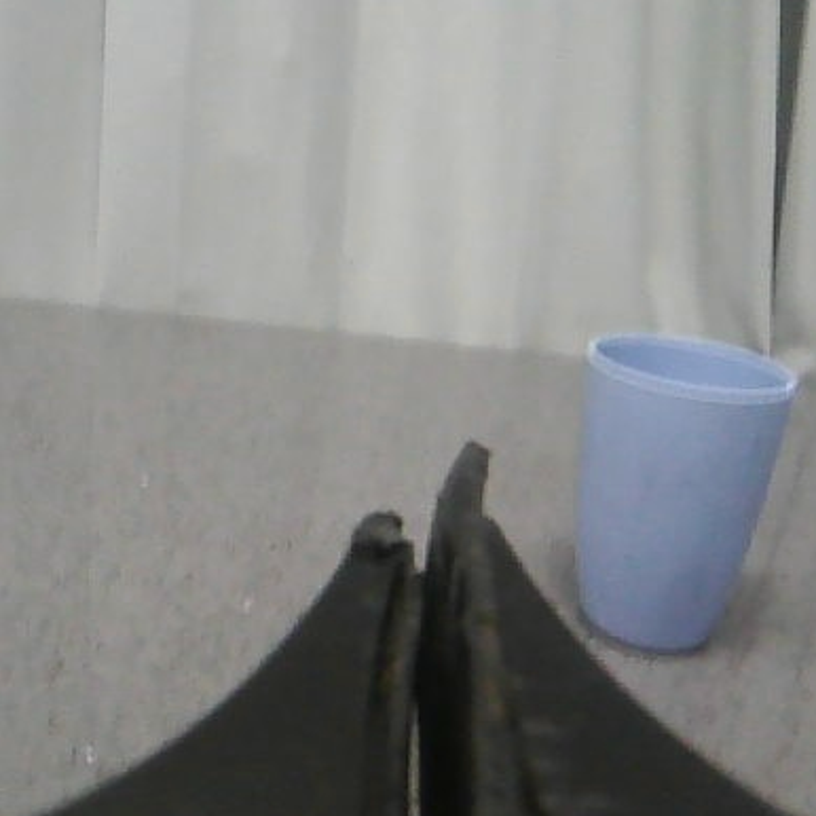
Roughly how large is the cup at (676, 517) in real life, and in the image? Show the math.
True size: about 12.6 cm
Endpoints: (662, 650), (695, 341)
Apparent size = sqrt((695 - 662)^2 + (650 - 341)^2) = 311 px
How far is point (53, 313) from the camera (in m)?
0.778
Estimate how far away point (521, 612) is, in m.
0.092
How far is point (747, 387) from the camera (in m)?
0.418
